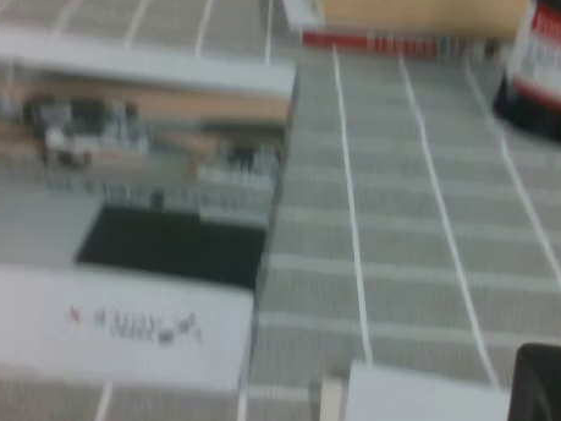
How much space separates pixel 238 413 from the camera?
268 millimetres

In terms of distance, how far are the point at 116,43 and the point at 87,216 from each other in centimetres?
20.6

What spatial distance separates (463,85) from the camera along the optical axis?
1.705 ft

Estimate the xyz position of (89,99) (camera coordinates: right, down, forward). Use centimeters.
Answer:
(-11.3, -6.5, 44.5)

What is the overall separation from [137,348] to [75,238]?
75 millimetres

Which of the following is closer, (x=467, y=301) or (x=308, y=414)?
(x=308, y=414)

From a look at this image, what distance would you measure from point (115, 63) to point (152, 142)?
104 mm

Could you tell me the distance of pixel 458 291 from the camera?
0.337 metres

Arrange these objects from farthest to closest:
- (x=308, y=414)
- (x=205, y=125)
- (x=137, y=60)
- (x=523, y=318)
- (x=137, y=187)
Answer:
(x=137, y=60), (x=205, y=125), (x=137, y=187), (x=523, y=318), (x=308, y=414)

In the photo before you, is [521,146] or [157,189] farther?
[521,146]

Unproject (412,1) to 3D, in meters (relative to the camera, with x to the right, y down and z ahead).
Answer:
(0.099, -0.156, 0.563)

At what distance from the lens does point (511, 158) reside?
442 millimetres

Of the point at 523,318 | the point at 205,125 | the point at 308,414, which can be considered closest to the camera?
the point at 308,414

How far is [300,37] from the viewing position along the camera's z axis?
1.833ft

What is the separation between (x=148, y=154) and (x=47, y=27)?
187 mm

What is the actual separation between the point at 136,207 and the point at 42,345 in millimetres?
96

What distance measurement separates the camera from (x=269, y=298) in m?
0.321

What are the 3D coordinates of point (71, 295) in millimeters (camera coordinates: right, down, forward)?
(-87, 35, 308)

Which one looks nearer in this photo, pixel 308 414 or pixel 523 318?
pixel 308 414

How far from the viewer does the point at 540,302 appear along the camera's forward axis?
0.335m

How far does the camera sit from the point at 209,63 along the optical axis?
1.652 feet

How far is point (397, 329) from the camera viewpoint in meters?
0.312

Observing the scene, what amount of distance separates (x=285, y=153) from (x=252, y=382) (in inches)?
6.83
